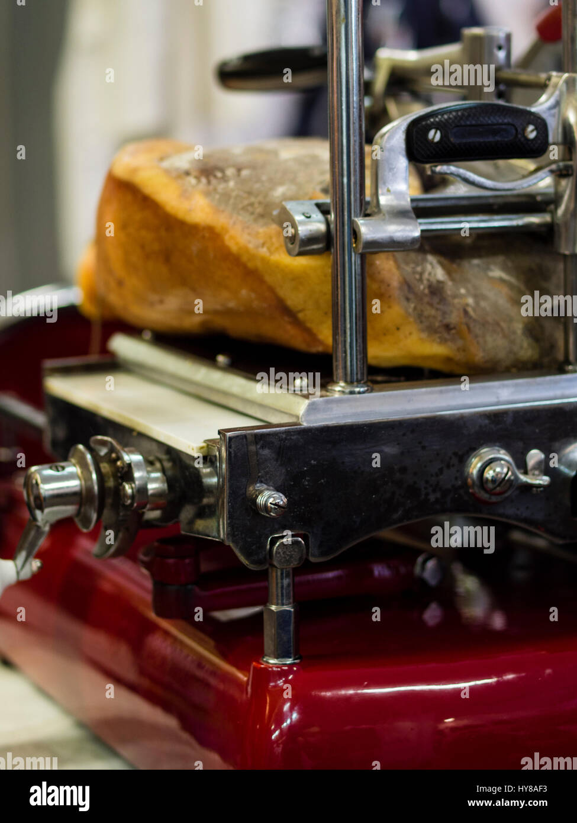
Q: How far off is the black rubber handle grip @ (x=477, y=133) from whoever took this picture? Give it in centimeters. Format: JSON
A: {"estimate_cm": 117.3}
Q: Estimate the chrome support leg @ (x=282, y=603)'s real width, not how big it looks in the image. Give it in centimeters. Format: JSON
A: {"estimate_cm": 1.9}
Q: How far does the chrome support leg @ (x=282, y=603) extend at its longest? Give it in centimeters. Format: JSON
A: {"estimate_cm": 8.4}
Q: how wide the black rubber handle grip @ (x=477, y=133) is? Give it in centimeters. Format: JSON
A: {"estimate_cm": 3.7}
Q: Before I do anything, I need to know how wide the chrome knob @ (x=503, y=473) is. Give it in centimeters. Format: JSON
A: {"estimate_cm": 3.3}
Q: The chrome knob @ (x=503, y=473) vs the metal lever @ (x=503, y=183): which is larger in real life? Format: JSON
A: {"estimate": "metal lever"}
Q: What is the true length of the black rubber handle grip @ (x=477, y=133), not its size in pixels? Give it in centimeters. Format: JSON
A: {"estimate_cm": 9.5}
